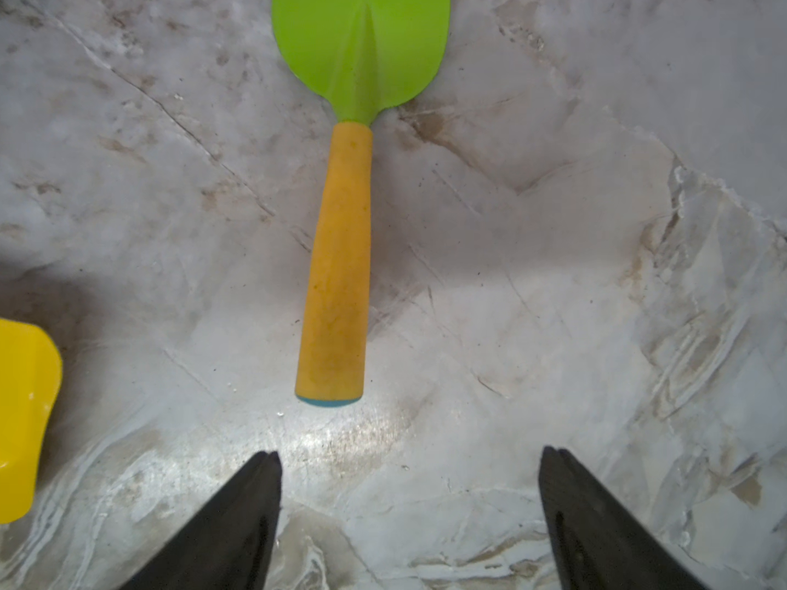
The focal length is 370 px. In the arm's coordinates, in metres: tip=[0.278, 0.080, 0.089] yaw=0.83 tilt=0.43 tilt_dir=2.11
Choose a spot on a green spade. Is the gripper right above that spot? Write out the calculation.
Green spade: at (359, 29)
Spot straight below the gripper: (393, 364)
Offset right in the image: about -0.015 m
Offset up in the image: about 0.135 m
Image right, in the arm's axes = (cos(yaw), sin(yaw)) = (cos(0.83), sin(0.83)) = (0.675, 0.738)
Image up, in the arm's axes = (-sin(yaw), cos(yaw)) = (-0.738, 0.675)
Move = offset right * image right + offset up * image up = -0.015 * (0.675, 0.738) + 0.135 * (-0.738, 0.675) = (-0.110, 0.080) m
Target = tip + move = (0.278, 0.080) + (-0.110, 0.080) = (0.168, 0.160) m
Length of the move = sqrt((-0.110)^2 + 0.080^2) = 0.136 m
Lined up (within 0.02 m)? 0.136 >= 0.02, so no
